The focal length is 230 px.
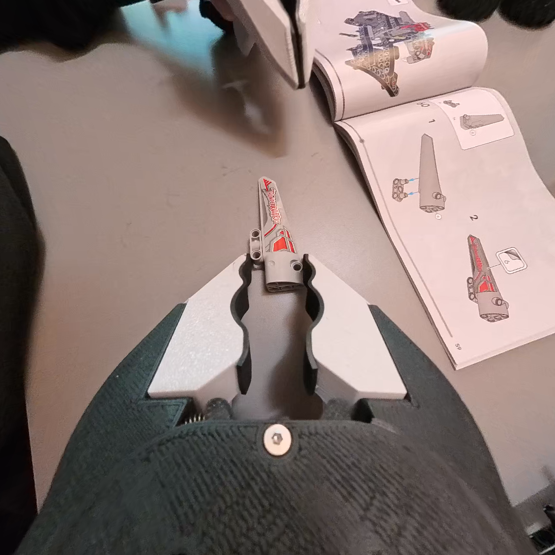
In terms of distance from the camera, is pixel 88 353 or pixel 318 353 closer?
pixel 318 353

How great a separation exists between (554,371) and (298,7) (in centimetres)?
25.1

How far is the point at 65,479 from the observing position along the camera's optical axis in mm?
47

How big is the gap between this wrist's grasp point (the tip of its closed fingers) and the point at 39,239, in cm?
16.2

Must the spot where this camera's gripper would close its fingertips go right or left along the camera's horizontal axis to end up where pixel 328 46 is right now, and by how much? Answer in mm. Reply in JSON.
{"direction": "right", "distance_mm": 43}

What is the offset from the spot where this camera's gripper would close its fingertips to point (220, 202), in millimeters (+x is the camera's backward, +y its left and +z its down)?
(-15, 41, -40)

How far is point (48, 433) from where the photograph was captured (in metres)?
0.127

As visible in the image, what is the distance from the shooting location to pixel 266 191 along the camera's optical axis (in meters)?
0.167

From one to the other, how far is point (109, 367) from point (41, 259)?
89mm

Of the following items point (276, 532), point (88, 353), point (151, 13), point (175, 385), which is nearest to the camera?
point (276, 532)

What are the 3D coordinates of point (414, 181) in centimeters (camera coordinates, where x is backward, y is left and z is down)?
(-16.9, -9.9, -7.0)

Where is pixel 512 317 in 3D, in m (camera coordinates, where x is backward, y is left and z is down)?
(-0.147, -0.148, 0.025)

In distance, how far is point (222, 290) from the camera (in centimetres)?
10.0

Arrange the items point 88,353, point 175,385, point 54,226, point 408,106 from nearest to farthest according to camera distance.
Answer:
point 175,385 < point 88,353 < point 54,226 < point 408,106

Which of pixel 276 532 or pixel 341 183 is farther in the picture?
pixel 341 183

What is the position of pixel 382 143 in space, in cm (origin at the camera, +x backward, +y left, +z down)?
(-17.3, -7.8, -10.0)

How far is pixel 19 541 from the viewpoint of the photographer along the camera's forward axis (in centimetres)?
12.3

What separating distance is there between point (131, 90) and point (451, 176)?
26.4cm

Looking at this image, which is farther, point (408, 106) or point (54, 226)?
point (408, 106)

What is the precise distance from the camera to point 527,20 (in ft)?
0.709

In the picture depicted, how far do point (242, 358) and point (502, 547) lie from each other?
61 millimetres

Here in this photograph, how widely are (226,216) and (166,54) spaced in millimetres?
172

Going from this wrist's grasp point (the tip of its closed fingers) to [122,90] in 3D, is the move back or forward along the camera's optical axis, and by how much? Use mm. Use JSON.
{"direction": "forward", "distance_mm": 42}

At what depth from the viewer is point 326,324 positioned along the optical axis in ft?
0.274

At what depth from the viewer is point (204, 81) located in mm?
199

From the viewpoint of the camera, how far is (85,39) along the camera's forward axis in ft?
0.670

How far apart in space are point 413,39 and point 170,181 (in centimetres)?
21.7
